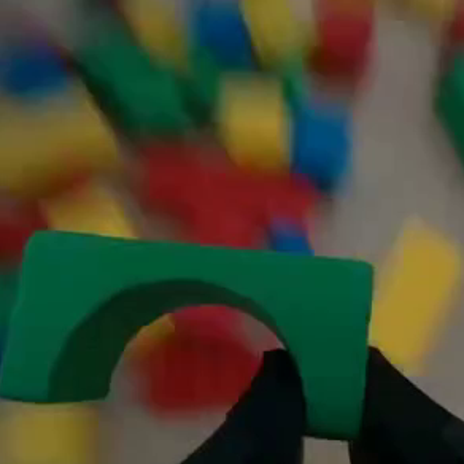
Measuring how far the blue block seen at (320,161) is from the yellow block seen at (34,143), with the tape's end hooked on the yellow block seen at (34,143), which way does the tape run across the photo: left or right?
A) left
B) right
Answer: B
Which way would a fan aimed from the blue block seen at (320,161) at the yellow block seen at (34,143) push the air, left or right as seen by the camera?
A) left
B) right
Answer: A
